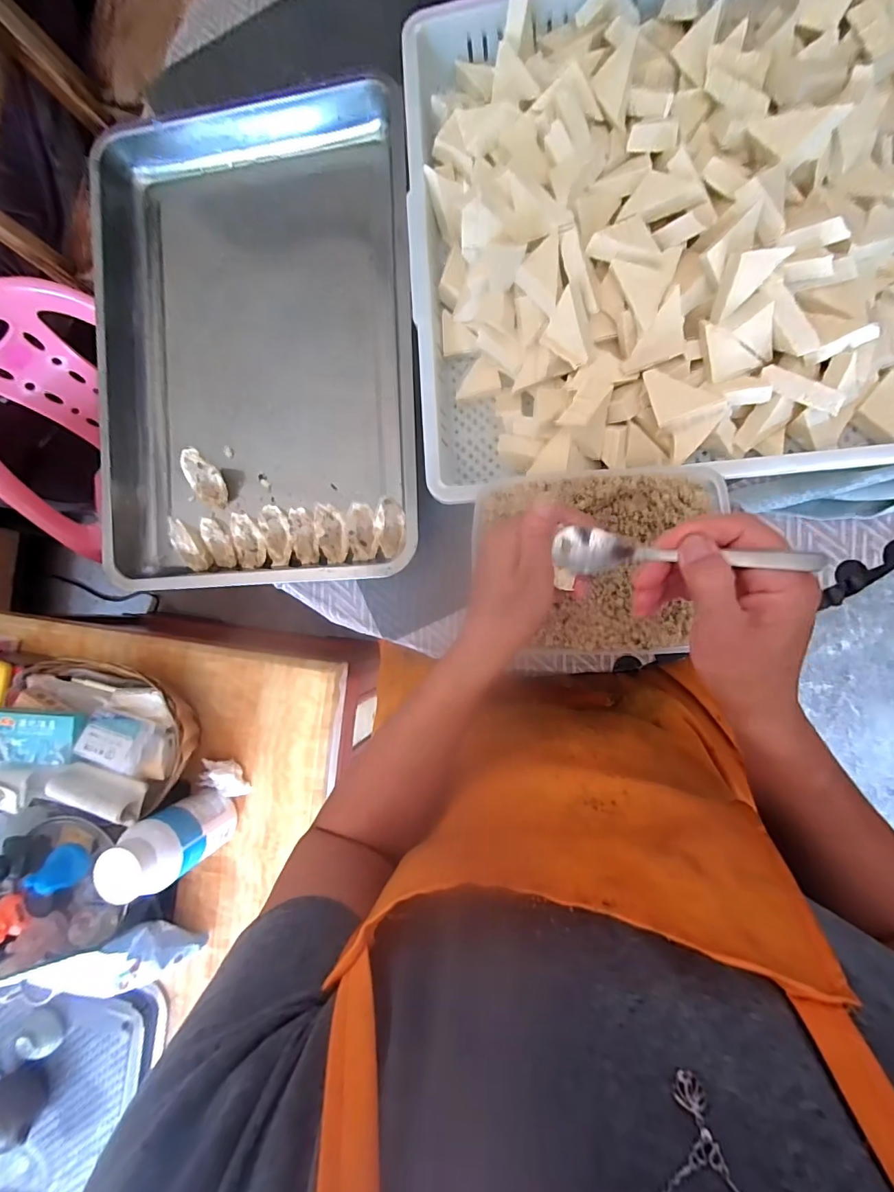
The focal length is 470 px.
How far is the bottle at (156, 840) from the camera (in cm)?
57.7
